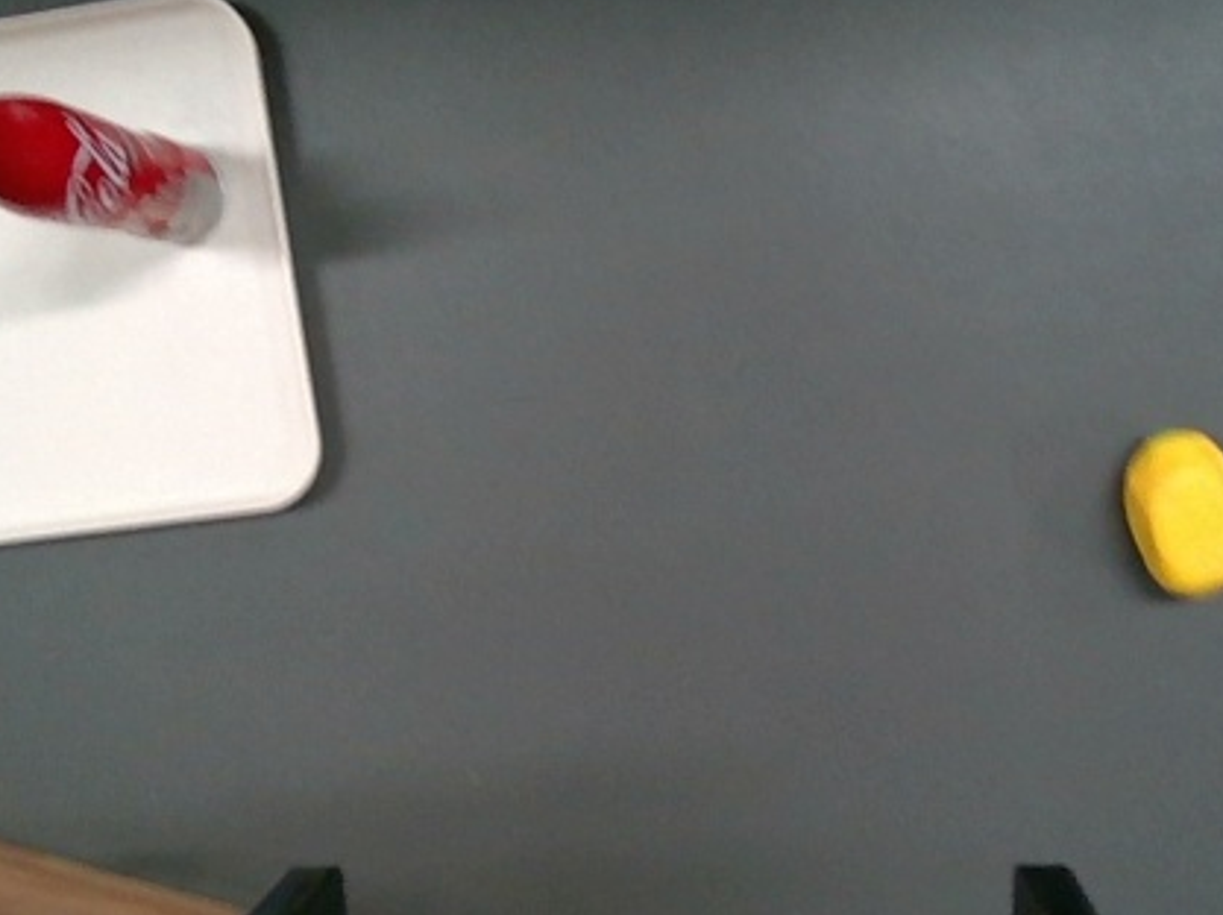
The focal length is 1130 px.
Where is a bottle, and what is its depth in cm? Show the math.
Pixel: (42, 159)
Endpoints: (17, 211), (52, 105)
Size in the image = √((52 - 17)² + (211 - 105)²) = 112 px
Physical size ≈ 4.8 cm
Distance = focal length · physical size / size in the image = 1130 · 4.8 / 112 = 48.4 cm
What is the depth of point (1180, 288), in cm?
57.0
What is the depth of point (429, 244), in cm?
58.9
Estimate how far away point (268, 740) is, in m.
0.621
